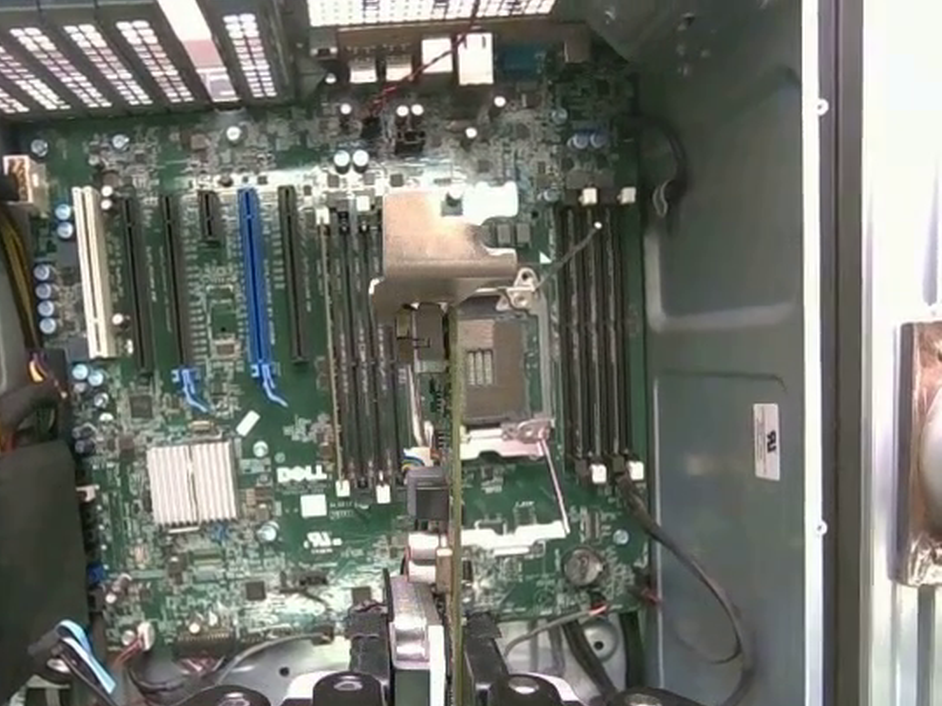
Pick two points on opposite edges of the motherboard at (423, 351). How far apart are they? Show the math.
True size ~ 30.6 cm
Edge pixels: (70, 384), (641, 332)
Apparent size = sqrt((641 - 70)**2 + (384 - 332)**2) = 573 px
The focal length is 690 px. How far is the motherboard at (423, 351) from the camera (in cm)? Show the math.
Distance from the camera = focal length * true size / apparent size = 690 * 30.6 / 573 = 36.8 cm
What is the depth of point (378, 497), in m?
0.362
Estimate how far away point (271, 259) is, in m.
0.359
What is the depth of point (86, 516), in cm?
36.8
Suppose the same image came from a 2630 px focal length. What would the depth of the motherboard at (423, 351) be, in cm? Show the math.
Distance from the camera = focal length * true size / apparent size = 2630 * 30.6 / 573 = 140.5 cm
